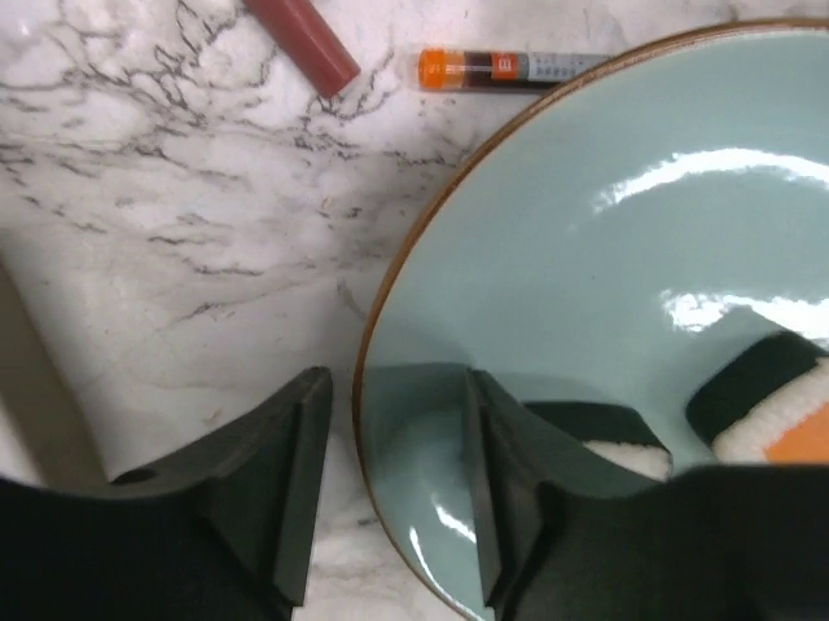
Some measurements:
<question>Relative to the pale blue-green plate at (652, 201), is steering to the left a move away from or toward it?</question>
<answer>away from</answer>
<question>Would cropping away the left half of the photo leave the part of the pale blue-green plate at (652, 201) in it?</question>
<answer>yes</answer>
